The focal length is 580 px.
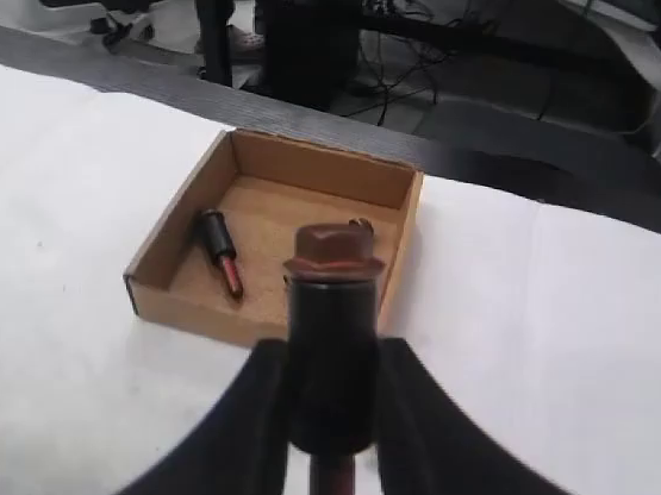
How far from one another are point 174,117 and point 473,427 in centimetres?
47.8

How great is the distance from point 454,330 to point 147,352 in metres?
0.190

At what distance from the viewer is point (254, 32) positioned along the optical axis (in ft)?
6.511

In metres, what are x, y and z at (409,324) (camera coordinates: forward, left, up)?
(0.377, -0.050, -0.049)

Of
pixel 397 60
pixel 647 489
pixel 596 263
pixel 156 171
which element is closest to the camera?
pixel 647 489

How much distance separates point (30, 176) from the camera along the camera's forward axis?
44.9cm

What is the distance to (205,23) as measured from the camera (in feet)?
4.602

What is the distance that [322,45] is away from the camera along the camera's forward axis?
5.413 ft

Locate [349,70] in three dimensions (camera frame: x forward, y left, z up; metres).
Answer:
(1.942, -0.064, 0.596)

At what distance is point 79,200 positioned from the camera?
1.429ft

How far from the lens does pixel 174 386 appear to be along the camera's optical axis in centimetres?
33.9

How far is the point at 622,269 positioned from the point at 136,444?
339mm

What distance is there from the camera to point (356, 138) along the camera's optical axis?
1.675ft

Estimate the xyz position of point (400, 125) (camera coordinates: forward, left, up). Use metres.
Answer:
(1.764, -0.214, 0.372)

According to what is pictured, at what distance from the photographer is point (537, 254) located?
426 millimetres

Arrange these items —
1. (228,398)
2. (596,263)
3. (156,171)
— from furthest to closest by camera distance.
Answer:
(156,171) > (596,263) > (228,398)

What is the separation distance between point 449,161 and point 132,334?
0.290 m

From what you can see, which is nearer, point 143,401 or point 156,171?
point 143,401

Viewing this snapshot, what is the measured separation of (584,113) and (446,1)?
0.788 meters

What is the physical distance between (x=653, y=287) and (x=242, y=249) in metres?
0.287

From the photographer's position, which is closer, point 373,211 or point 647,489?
point 647,489

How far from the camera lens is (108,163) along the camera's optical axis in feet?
1.529

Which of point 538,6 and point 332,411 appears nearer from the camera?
point 332,411
